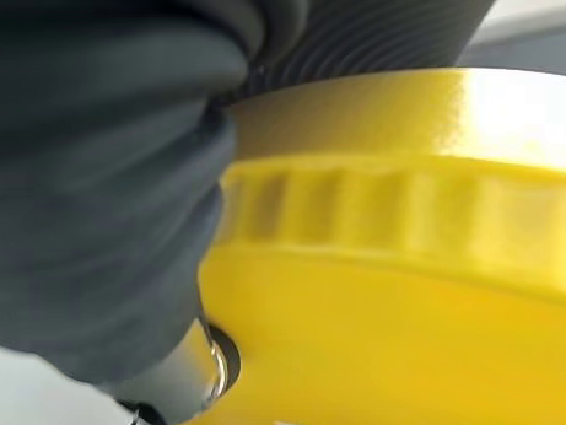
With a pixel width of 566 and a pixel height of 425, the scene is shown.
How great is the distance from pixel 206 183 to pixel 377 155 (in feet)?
0.099

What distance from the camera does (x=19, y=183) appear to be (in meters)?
0.047

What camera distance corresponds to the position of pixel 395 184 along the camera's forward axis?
0.223ft

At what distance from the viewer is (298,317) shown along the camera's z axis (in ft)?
0.312

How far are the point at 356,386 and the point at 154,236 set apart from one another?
80 mm

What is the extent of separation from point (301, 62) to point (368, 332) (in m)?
0.062

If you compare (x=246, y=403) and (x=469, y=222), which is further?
(x=246, y=403)

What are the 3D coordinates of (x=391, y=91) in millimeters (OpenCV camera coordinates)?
(20, -23, 75)

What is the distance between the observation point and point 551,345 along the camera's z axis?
78 mm

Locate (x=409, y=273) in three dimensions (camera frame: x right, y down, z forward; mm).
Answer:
(21, 10, 68)

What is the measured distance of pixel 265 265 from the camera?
8.4cm

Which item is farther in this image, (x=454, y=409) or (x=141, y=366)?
(x=454, y=409)

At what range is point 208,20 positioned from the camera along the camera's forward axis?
57 mm

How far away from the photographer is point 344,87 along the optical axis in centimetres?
8.1

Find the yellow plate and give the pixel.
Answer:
[430,307]

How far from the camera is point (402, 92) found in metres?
0.074

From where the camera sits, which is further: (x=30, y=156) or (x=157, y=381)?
(x=157, y=381)

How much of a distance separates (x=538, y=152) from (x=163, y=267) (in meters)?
0.063
